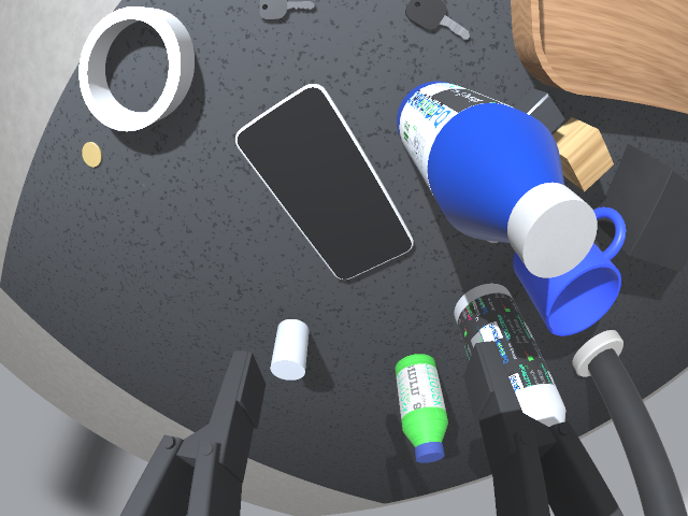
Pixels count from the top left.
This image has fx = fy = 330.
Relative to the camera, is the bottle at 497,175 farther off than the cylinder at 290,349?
Nope
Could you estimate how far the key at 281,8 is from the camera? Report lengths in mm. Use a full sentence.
The distance from the camera to the key at 281,8 is 176mm.
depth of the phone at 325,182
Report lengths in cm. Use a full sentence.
The distance from the camera to the phone at 325,182 is 24.8cm.
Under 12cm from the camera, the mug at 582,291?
Nope
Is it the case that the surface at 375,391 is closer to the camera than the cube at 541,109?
Nope
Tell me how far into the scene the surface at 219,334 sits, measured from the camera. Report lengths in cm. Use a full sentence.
Seen from the camera, the surface at 219,334 lies at a depth of 36.1cm.
